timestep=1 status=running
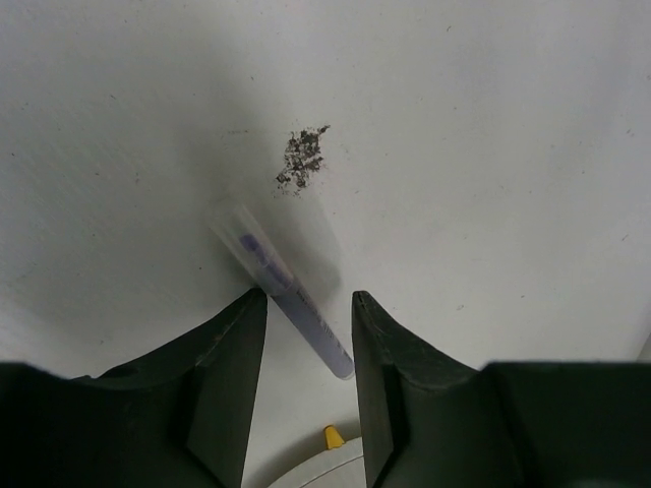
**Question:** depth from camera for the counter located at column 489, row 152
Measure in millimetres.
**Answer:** 152 mm

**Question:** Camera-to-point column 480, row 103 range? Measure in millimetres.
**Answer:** 136 mm

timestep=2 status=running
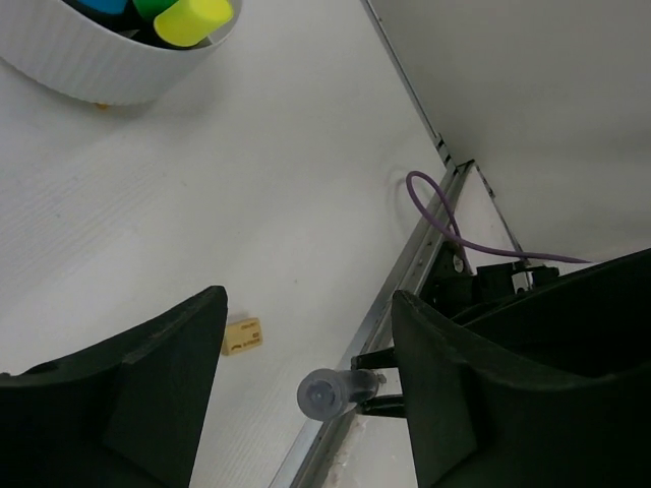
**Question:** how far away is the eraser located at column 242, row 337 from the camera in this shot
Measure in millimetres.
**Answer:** 305 mm

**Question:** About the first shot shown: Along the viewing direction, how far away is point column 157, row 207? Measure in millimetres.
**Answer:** 110 mm

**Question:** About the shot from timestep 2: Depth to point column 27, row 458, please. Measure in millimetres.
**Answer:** 56 mm

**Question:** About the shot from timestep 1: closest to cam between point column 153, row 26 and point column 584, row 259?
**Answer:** point column 153, row 26

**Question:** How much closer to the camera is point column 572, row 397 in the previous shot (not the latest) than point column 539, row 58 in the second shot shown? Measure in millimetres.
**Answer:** 557 mm

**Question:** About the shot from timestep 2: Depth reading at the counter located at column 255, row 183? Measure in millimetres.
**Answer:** 354 mm

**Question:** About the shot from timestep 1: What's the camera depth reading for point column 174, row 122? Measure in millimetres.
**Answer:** 98 mm

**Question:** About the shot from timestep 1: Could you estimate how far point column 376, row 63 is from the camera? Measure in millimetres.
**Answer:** 111 mm

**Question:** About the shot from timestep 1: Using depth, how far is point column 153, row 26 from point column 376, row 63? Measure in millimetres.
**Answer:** 58 mm

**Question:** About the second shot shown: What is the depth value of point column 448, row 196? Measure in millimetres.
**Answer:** 645 mm

